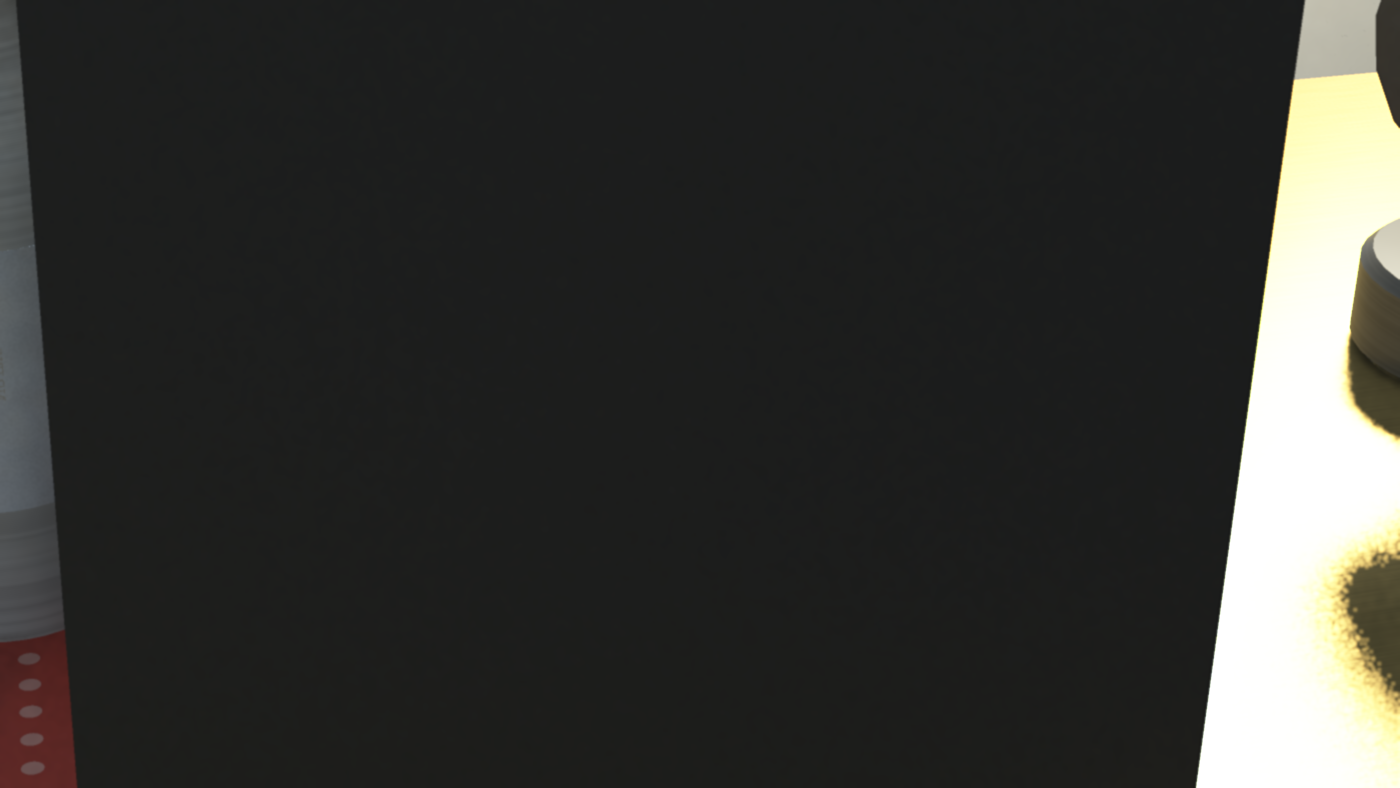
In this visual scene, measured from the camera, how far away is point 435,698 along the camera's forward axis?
2.148 ft

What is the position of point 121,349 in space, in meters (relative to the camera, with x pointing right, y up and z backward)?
(-0.128, 0.010, -0.611)

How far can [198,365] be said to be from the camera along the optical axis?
614 mm

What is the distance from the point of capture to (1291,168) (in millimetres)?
1113

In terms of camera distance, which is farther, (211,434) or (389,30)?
(211,434)

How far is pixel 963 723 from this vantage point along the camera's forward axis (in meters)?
0.663

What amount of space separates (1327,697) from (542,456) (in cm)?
25.3

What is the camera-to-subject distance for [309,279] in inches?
23.84

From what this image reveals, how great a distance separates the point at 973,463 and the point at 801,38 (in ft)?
0.363

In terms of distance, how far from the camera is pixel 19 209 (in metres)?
0.701

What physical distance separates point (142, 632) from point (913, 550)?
0.594ft

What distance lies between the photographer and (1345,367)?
945 millimetres

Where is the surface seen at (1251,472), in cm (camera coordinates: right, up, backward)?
(17.5, -2.5, -87.2)

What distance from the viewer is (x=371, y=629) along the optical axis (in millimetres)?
646

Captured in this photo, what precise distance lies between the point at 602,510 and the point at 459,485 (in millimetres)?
33

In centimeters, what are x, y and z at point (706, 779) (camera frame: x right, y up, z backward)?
(0.2, -9.3, -66.8)

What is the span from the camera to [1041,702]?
2.169ft

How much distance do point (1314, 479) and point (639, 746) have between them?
11.78 inches

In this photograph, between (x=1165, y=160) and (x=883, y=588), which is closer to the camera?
(x=1165, y=160)

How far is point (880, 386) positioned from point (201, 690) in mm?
177
